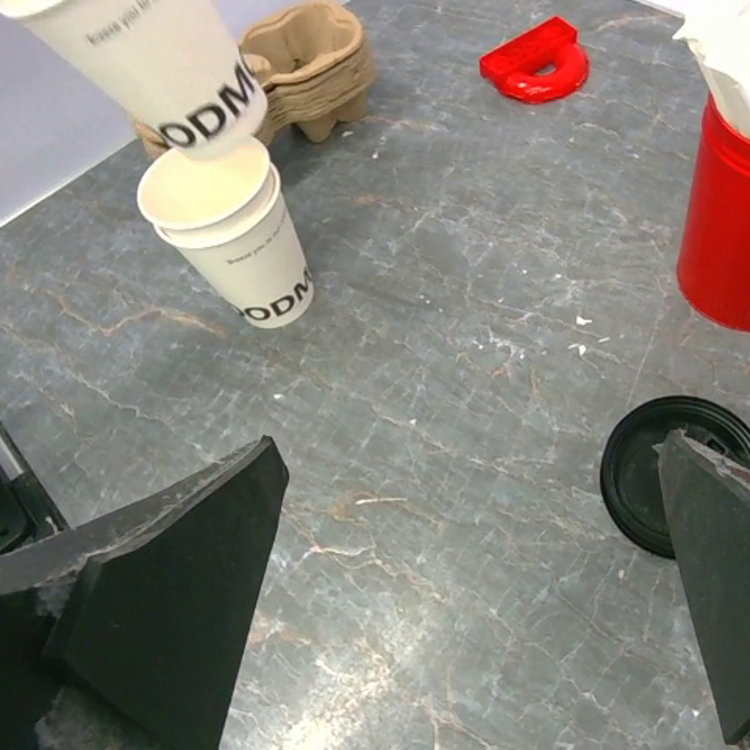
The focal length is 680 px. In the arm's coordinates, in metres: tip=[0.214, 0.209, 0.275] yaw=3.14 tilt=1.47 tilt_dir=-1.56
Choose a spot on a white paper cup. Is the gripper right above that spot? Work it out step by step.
White paper cup: pixel (150, 47)
Spot straight below the gripper: (536, 673)
Error right in the image ≈ -0.157 m
Error up in the image ≈ 0.238 m
Image right, in the arm's axes = (cos(yaw), sin(yaw)) = (cos(3.14), sin(3.14)) = (-1.000, 0.002)
Image up, in the arm's axes = (-sin(yaw), cos(yaw)) = (-0.002, -1.000)
Move = error right * image right + error up * image up = -0.157 * (-1.000, 0.002) + 0.238 * (-0.002, -1.000) = (0.157, -0.238) m
Goal = tip + move = (0.214, 0.209) + (0.157, -0.238) = (0.371, -0.029) m
Distance to move = sqrt(0.157^2 + (-0.238)^2) = 0.285 m
Lined up (within 0.02 m)? 0.285 >= 0.02, so no
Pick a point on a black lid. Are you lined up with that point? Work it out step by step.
Black lid: pixel (707, 422)
Spot straight below the gripper: (536, 673)
Error right in the image ≈ 0.109 m
Error up in the image ≈ 0.129 m
Image right, in the arm's axes = (cos(yaw), sin(yaw)) = (cos(3.14), sin(3.14)) = (-1.000, 0.002)
Image up, in the arm's axes = (-sin(yaw), cos(yaw)) = (-0.002, -1.000)
Move = error right * image right + error up * image up = 0.109 * (-1.000, 0.002) + 0.129 * (-0.002, -1.000) = (-0.109, -0.129) m
Goal = tip + move = (0.214, 0.209) + (-0.109, -0.129) = (0.105, 0.080) m
Distance to move = sqrt((-0.109)^2 + (-0.129)^2) = 0.169 m
Lined up (within 0.02 m)? 0.169 >= 0.02, so no
